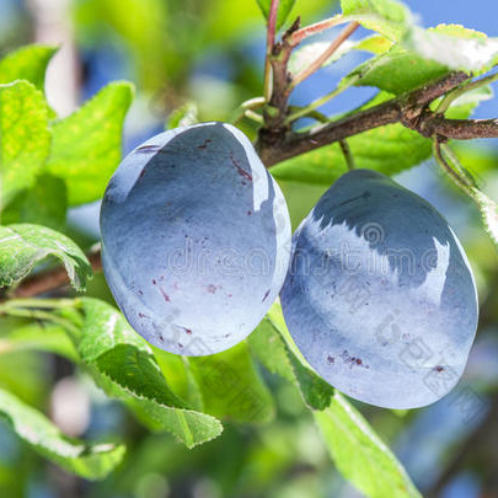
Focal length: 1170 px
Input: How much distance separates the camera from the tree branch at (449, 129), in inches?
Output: Around 8.8 in.
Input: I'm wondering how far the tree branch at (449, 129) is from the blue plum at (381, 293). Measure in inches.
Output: Around 1.4 in.
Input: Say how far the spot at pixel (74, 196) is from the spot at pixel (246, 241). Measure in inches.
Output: Around 3.9 in.
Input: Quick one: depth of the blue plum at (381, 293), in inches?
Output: Around 8.3 in.
